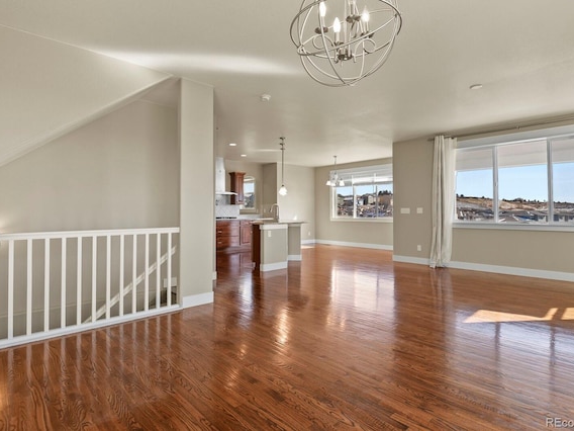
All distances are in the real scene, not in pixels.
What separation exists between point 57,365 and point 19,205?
2.03 meters

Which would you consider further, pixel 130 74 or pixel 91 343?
pixel 130 74

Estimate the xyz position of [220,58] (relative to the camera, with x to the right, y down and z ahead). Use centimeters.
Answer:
(-68, -161, 327)

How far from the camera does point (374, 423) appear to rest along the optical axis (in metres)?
1.67

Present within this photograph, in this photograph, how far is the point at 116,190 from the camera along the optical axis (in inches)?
161

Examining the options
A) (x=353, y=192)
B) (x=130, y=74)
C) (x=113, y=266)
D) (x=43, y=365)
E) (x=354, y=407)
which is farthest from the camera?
(x=353, y=192)

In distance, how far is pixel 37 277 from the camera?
3.52 meters

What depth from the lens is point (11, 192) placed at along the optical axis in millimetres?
3387

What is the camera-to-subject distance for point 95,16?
257cm

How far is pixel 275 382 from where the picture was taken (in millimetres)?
2075

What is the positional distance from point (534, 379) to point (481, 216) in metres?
4.83

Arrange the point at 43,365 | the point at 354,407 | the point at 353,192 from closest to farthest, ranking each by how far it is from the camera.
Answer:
the point at 354,407, the point at 43,365, the point at 353,192

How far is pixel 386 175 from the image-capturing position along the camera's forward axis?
9318 millimetres

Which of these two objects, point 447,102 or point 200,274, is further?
point 447,102

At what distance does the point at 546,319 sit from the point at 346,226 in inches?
278

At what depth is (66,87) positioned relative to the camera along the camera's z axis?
3024 millimetres

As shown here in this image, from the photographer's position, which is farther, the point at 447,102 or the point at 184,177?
the point at 447,102

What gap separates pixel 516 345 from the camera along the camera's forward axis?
8.75ft

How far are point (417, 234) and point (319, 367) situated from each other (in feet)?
17.7

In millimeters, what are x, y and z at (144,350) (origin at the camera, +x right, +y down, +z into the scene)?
(-1149, 1084, 2566)

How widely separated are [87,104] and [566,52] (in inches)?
187

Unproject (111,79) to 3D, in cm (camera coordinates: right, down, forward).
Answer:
(-180, -139, 328)

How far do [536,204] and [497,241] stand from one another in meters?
0.87
